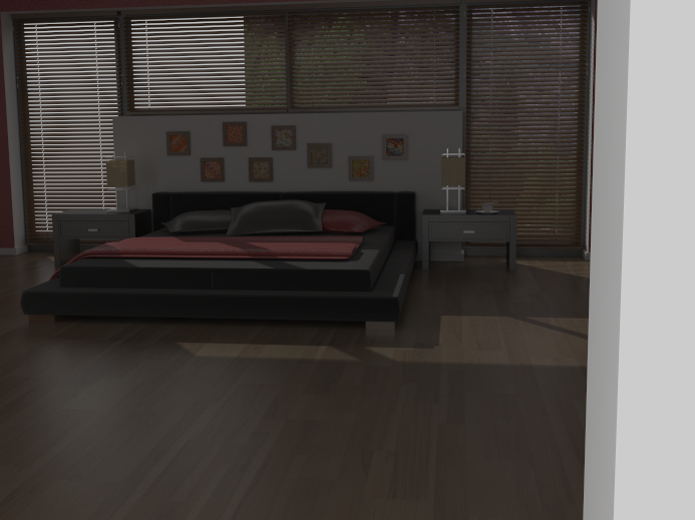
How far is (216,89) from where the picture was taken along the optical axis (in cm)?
757

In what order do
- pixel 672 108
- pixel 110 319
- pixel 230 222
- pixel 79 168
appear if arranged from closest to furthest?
1. pixel 672 108
2. pixel 110 319
3. pixel 230 222
4. pixel 79 168

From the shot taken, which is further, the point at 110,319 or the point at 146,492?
the point at 110,319

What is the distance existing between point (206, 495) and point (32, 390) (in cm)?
143

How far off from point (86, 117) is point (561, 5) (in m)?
4.10

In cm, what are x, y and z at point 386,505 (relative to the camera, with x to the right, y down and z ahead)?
(12, 73, 267)

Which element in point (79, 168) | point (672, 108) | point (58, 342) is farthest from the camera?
point (79, 168)

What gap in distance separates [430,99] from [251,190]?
1660 millimetres

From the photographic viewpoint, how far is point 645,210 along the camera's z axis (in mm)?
862

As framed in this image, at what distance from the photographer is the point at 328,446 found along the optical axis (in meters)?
3.16

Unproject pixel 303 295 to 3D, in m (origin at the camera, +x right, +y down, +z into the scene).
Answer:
(-0.24, 0.19, 4.91)

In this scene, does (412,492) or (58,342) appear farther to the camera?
(58,342)

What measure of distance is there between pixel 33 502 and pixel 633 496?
223cm

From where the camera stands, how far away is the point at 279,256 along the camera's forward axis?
5.35 metres

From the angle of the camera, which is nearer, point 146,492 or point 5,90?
point 146,492

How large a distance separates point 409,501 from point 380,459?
0.34 meters

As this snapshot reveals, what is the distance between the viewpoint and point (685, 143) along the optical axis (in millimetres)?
848

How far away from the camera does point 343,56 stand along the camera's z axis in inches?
292

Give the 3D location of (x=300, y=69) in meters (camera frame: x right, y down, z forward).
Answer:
(-0.39, -1.59, 7.39)

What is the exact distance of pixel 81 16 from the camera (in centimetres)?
759

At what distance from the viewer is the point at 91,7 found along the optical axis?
7.35 meters

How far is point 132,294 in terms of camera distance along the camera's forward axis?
16.4 feet

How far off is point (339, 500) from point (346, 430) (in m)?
0.61
